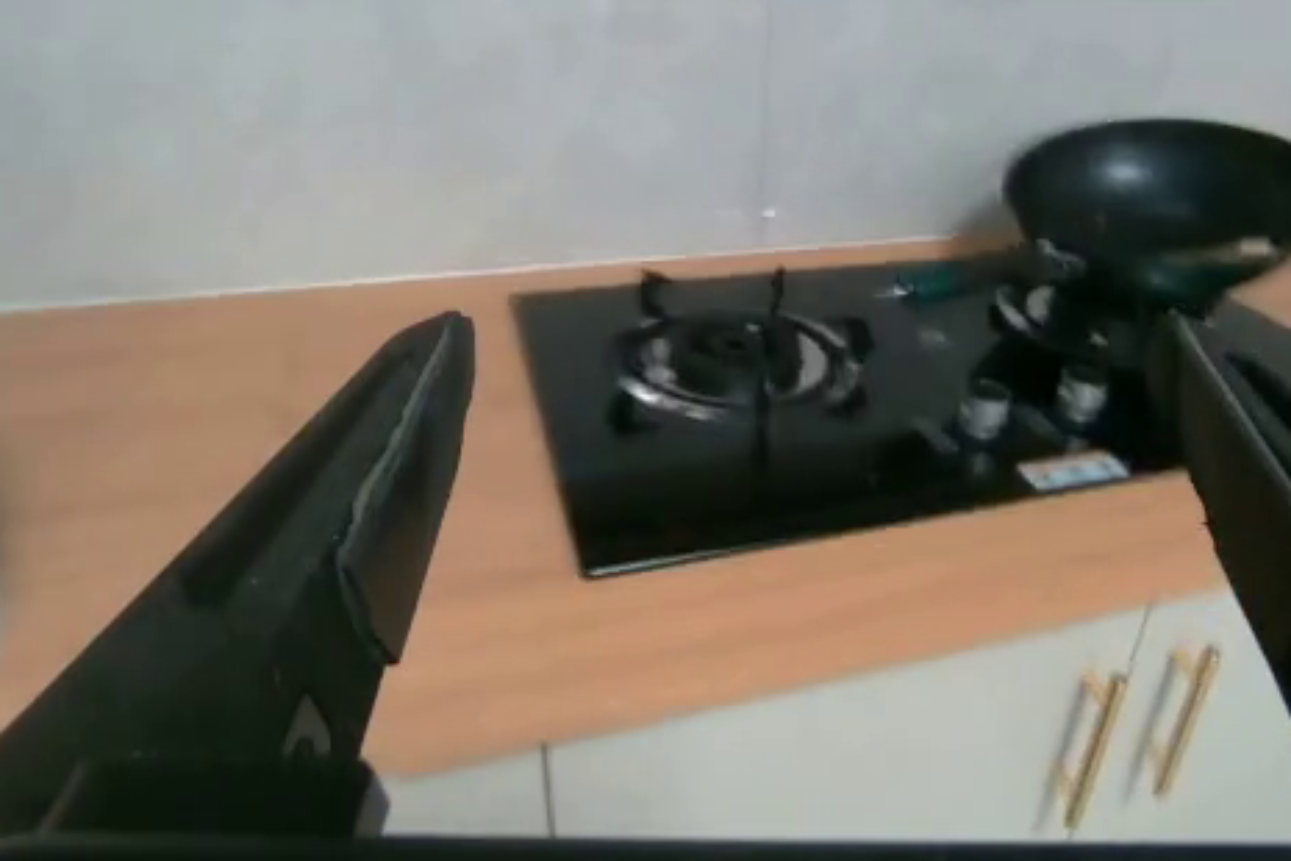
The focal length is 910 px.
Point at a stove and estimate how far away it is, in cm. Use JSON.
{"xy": [781, 406], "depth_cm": 70.3}
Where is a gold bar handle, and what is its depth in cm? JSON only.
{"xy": [1200, 667], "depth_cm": 63.1}
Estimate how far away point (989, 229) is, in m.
1.141
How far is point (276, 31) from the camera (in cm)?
80.2
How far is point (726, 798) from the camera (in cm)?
58.6
